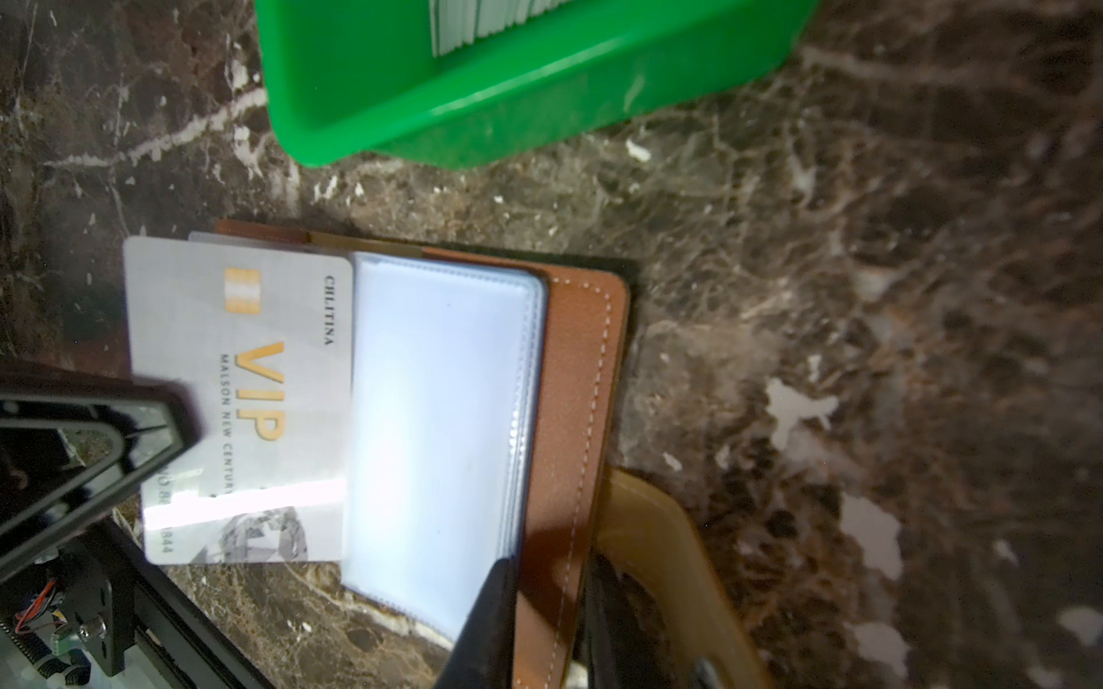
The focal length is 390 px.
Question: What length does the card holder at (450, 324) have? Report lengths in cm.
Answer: 9.4 centimeters

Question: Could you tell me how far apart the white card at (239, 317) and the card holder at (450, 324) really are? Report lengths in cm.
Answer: 6.0 centimeters

